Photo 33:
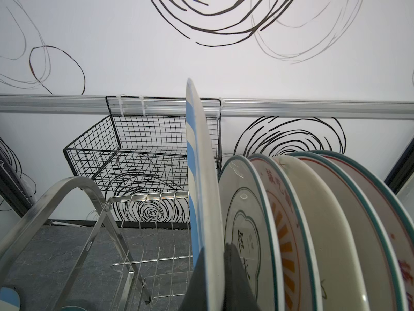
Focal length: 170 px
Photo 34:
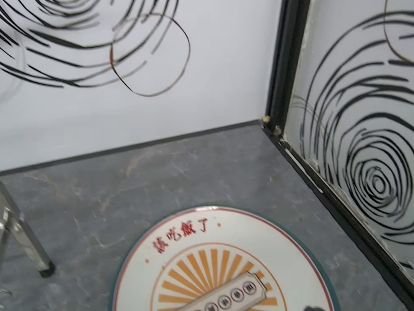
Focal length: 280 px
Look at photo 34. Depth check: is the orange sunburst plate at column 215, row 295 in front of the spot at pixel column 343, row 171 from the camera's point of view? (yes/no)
Yes

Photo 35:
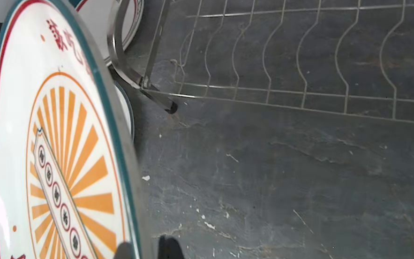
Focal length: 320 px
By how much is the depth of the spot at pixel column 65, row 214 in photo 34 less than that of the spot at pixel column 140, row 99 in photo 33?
2.2 inches

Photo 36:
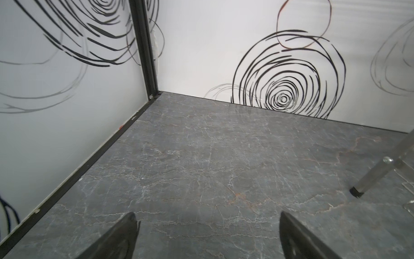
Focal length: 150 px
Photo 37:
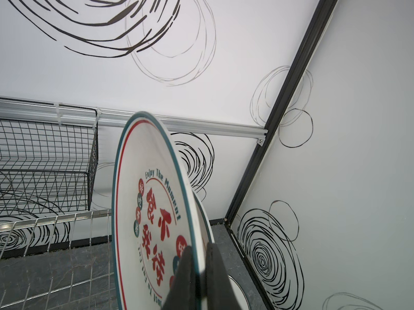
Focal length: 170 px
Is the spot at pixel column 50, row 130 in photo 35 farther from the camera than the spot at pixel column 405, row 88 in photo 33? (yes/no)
No

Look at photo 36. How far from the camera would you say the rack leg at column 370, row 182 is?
9.3 inches

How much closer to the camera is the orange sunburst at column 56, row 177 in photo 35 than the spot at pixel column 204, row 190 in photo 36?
3.6 inches

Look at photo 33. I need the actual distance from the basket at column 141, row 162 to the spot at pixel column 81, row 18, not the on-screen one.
13.1 inches

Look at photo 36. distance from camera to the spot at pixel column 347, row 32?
14.3 inches

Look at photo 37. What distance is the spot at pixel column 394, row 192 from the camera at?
14.1 inches

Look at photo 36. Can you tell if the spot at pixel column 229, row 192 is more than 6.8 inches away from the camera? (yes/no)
Yes

